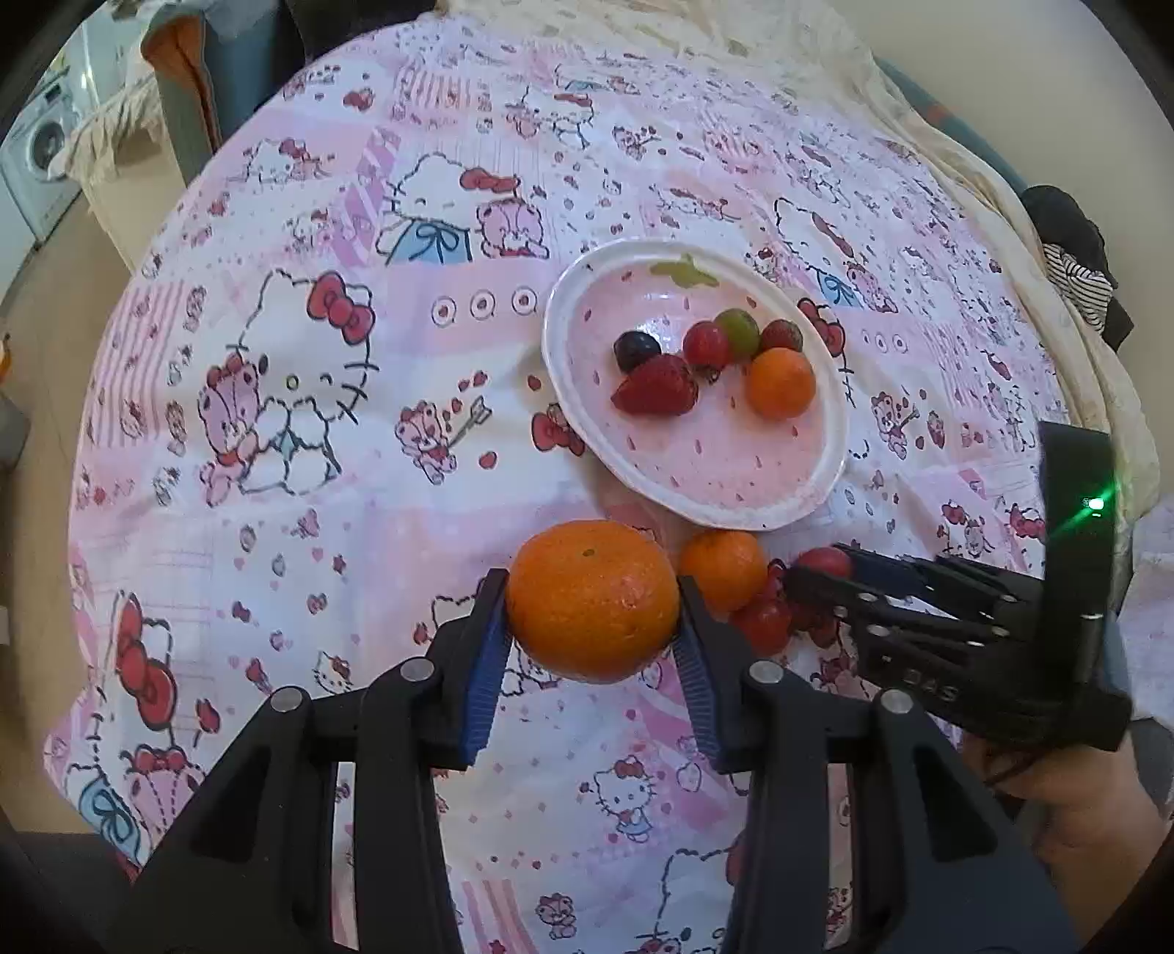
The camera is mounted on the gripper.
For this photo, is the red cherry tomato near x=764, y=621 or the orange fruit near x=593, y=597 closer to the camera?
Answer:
orange fruit
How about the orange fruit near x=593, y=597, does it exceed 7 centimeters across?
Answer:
No.
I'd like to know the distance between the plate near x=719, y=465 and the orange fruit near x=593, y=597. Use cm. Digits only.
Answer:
17.0
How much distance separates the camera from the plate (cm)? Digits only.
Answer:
24.8
